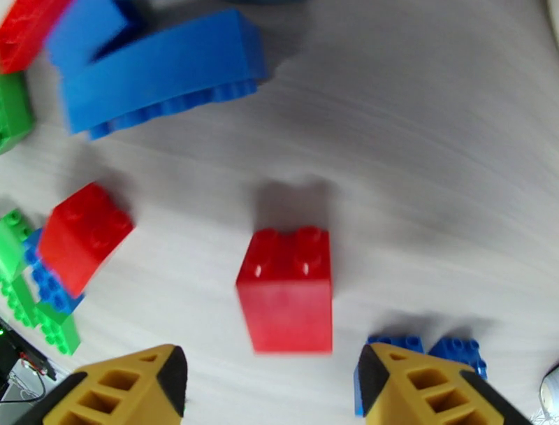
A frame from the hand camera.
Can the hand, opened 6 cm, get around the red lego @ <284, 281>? Yes.
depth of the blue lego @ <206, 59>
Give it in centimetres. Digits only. 6.2
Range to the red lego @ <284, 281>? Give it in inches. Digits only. 3.6
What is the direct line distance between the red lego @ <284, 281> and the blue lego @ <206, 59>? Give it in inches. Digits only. 2.6
